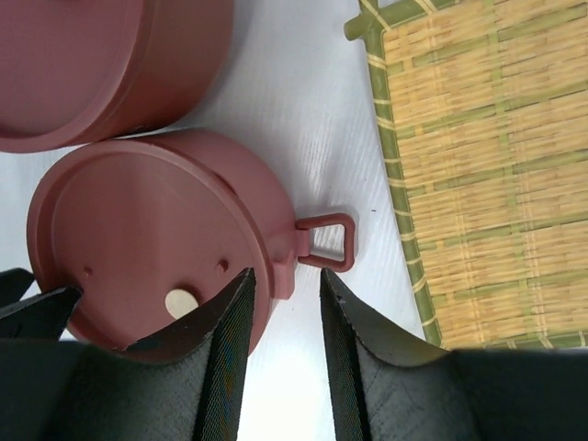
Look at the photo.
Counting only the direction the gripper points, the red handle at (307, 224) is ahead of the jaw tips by 67 mm.
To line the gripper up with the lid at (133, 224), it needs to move 83 mm left.
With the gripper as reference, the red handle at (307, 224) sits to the right.
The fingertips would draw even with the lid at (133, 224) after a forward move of 45 mm.
